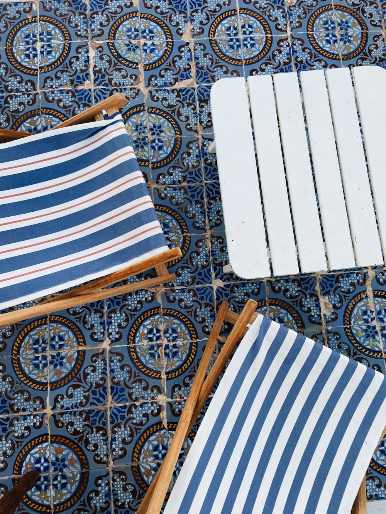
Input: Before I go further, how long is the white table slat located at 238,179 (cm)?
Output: ~60.0 centimeters
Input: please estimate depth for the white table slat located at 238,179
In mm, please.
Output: ~2050 millimeters
